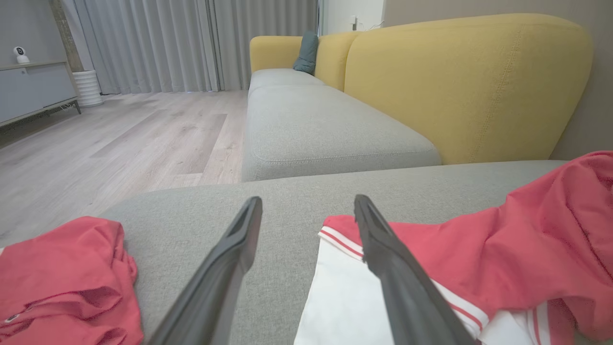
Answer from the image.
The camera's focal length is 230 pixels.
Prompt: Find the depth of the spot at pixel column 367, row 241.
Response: 0.08m.

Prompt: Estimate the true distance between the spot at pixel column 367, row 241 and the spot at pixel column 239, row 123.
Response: 2.08m.

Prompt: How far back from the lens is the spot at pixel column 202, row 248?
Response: 0.27m.

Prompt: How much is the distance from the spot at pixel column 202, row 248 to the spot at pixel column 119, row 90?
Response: 4.05m.

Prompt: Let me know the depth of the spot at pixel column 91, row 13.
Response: 2.69m.

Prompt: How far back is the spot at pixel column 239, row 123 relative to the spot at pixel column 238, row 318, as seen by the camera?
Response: 1.81m.

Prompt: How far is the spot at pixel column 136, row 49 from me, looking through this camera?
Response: 2.98m.

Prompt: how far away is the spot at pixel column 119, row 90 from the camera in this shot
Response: 3.16m.

